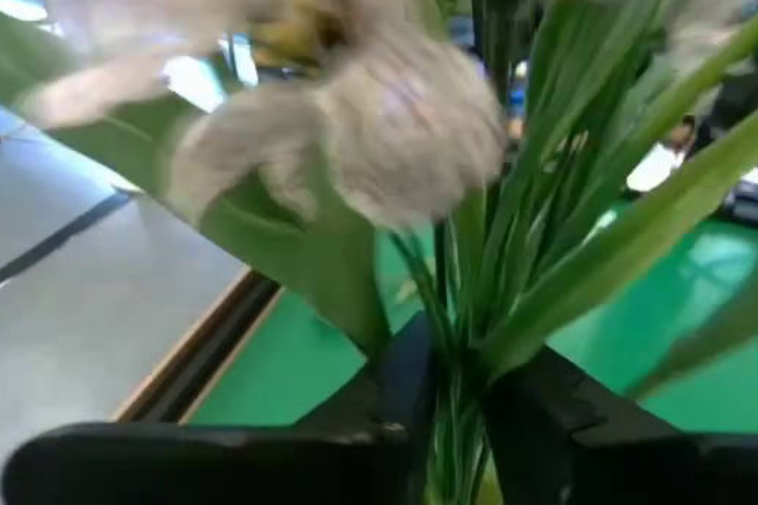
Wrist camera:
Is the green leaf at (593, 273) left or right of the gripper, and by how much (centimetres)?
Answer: 2.1 cm right
